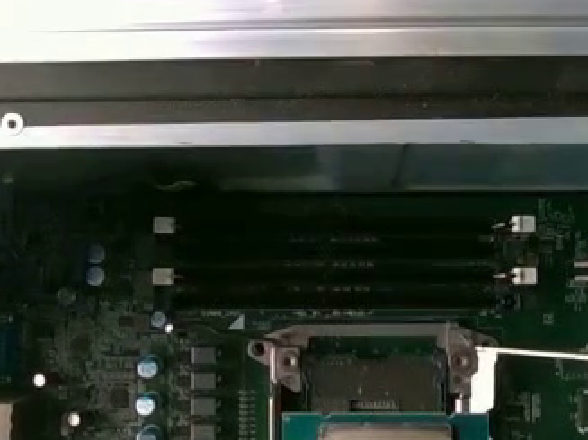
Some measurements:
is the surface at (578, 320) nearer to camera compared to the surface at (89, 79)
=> no
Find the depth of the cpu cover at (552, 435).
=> 281mm
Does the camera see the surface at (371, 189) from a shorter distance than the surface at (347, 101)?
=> no
